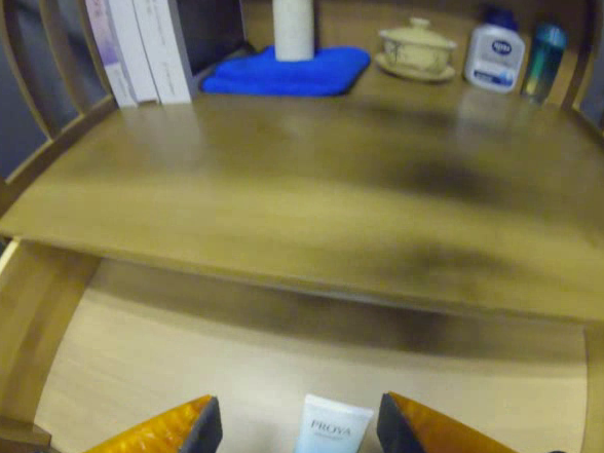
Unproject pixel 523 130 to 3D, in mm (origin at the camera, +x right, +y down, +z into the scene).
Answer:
(202, -111, 244)

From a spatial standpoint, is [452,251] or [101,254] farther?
[101,254]

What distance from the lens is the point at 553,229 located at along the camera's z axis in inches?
6.04

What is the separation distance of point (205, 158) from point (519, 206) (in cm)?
20.0

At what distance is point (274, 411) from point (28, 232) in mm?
232

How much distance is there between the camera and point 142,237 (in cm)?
16.2

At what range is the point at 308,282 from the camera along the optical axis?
139mm

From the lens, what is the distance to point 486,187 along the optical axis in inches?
7.08

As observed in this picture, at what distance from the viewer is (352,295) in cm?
13.7

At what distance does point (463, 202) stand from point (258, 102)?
0.658ft

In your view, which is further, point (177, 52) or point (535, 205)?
point (177, 52)

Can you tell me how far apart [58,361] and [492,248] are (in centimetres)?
34.8

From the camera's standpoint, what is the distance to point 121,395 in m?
0.195

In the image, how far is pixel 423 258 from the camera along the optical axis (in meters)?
0.143

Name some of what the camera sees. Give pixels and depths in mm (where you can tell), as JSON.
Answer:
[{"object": "white pump bottle", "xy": [293, 10]}, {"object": "blue cloth", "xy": [282, 73], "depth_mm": 279}, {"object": "countertop", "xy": [359, 205], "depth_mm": 169}, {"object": "teal bottle", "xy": [544, 61]}, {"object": "saucer", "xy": [416, 74], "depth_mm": 303}, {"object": "wooden drawer", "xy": [52, 339], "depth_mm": 219}]

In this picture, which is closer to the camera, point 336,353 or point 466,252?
point 466,252

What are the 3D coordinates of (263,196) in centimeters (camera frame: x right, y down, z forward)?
(-2.1, -1.9, 17.8)

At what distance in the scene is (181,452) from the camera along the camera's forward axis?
0.078m
